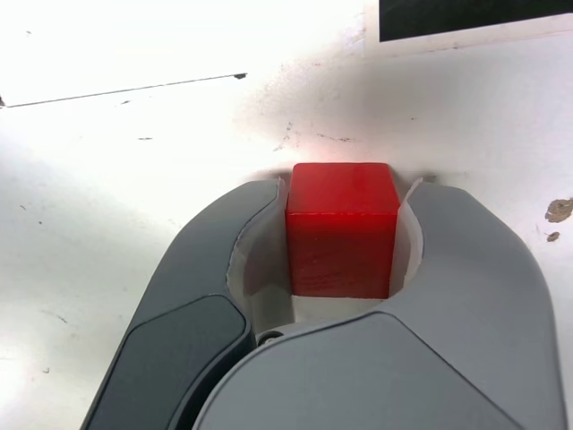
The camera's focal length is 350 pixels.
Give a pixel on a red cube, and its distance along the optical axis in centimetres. (x=341, y=228), 11.6cm
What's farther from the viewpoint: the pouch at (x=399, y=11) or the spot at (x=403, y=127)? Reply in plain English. The camera can't see the pouch from here.
